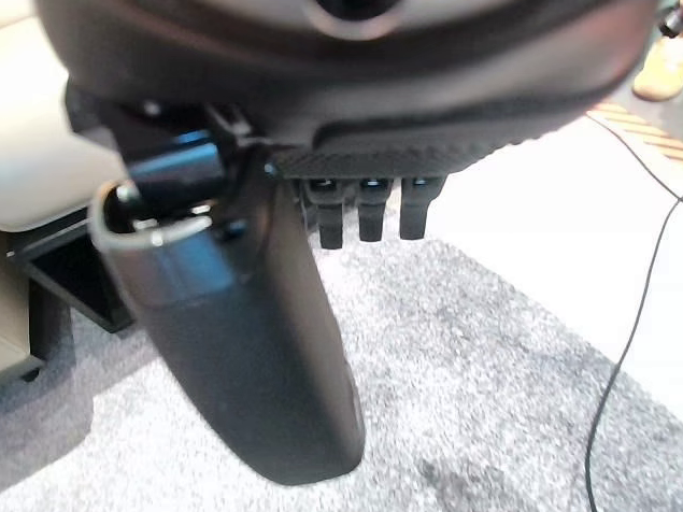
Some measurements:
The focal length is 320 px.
Q1. Pick the farther one: the spot at (x=546, y=161) or the spot at (x=181, y=456).
A1. The spot at (x=546, y=161).

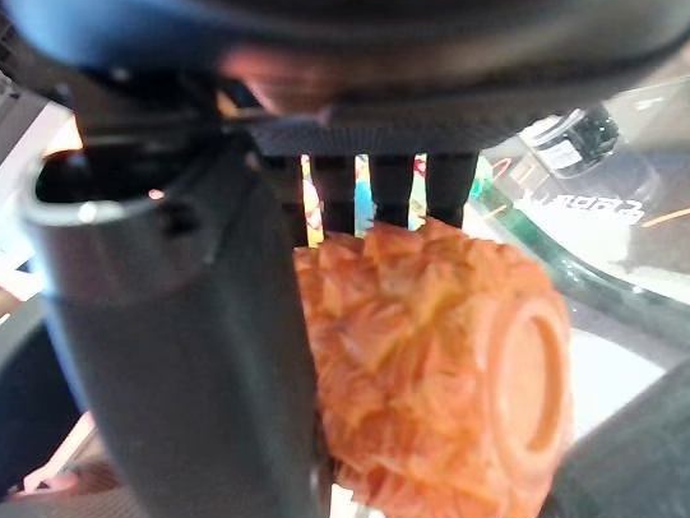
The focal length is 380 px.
Q2. Pick the farther one: the spot at (x=408, y=143) or the spot at (x=522, y=510).
A2. The spot at (x=522, y=510).

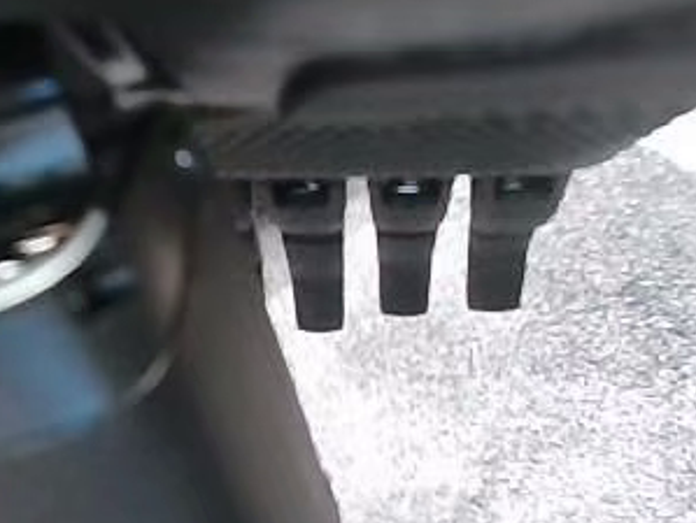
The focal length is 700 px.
Q3. Pick the farther one: the spot at (x=306, y=203) or the spot at (x=210, y=491).
A3. The spot at (x=306, y=203).

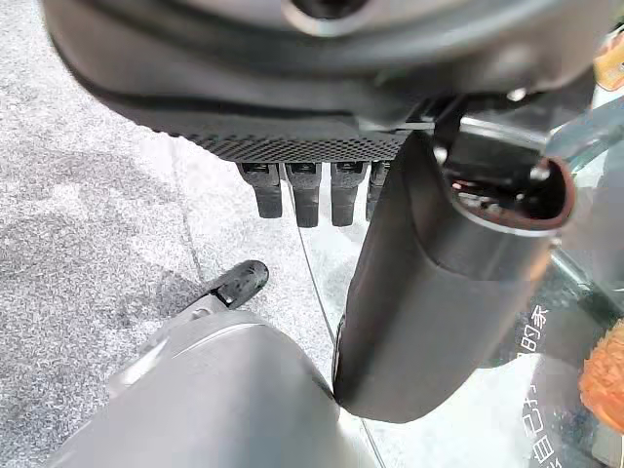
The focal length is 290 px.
Q4. Pick the farther one: the spot at (x=72, y=357) or the spot at (x=482, y=89).
A4. The spot at (x=72, y=357).

